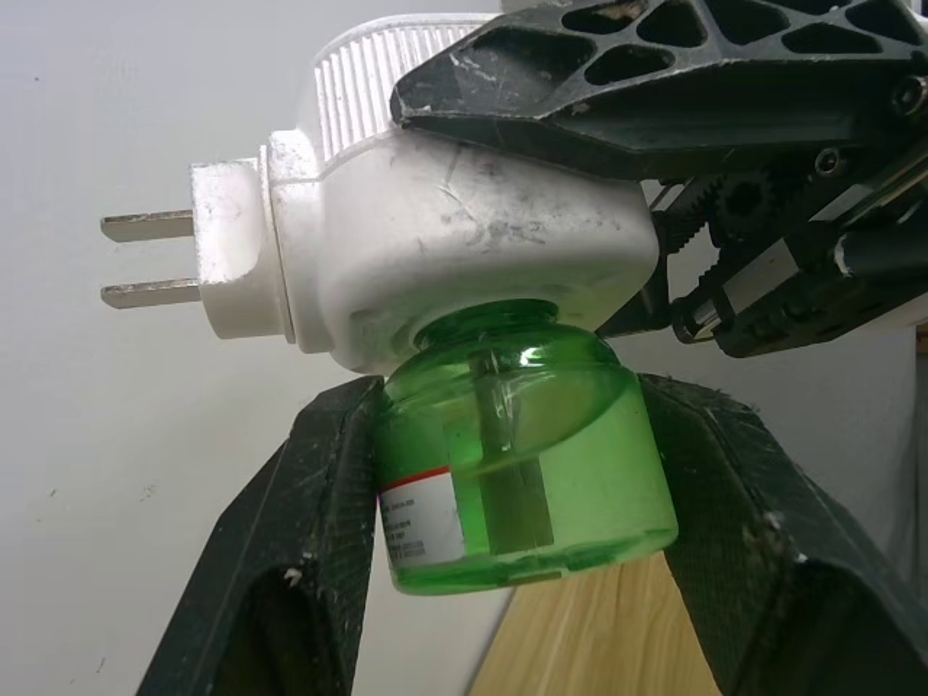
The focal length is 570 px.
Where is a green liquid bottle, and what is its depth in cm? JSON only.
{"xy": [515, 471], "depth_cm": 7.2}
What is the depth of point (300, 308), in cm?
8.5
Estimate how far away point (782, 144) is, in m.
0.078
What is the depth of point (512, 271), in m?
0.076
